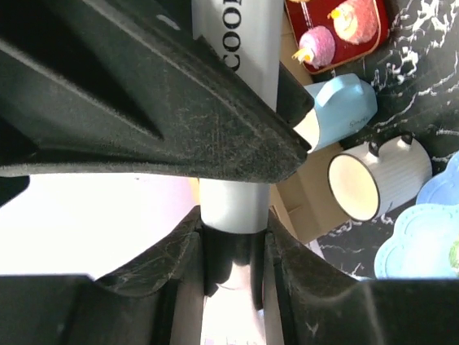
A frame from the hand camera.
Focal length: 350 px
Where would you grab the white mug at (380, 174), its right or left side, to pull it in toward the middle of the image? left
If this image were rotated 180 degrees, which side of the light-blue mug at (344, 109) would the gripper be on, right or left? right
If you read the image row by row starting at the top edge, which of the white mug at (380, 174) or the light-blue mug at (344, 109) comes up first? the light-blue mug
To extend this photo's scene beyond the gripper, continuing away from the white mug at (380, 174), should I add canvas on the left or right edge? left
